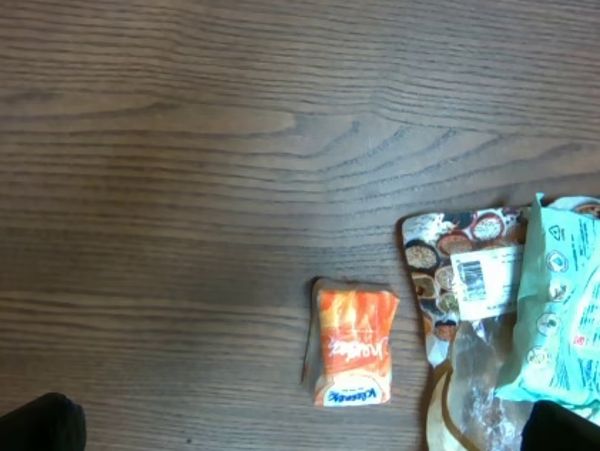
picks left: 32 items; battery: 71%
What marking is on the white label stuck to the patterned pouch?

A black barcode

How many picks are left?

There are 32 items left to pick.

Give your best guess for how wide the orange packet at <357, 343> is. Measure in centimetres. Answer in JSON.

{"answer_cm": 5.1}

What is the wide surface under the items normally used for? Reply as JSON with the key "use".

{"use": "holding things placed on top of it"}

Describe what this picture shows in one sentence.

A small orange packet sits on a dark wooden surface, with a patterned pouch and a light teal packet to its right and dark gripper tips at the bottom corners.

